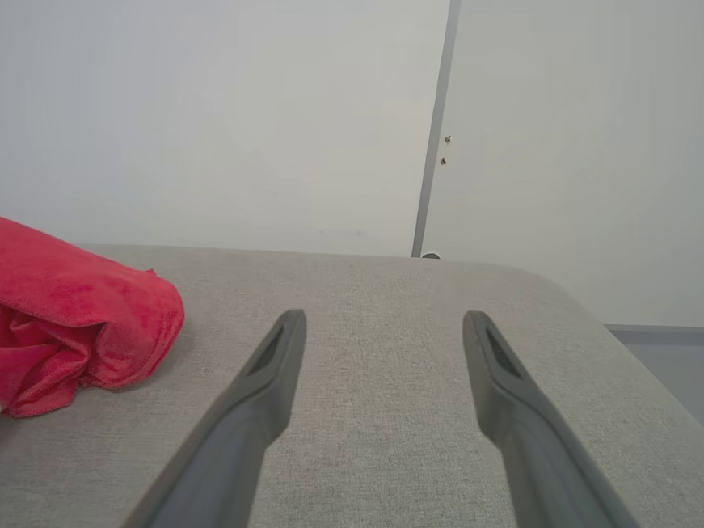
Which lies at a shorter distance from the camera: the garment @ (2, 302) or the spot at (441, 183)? The garment @ (2, 302), I think.
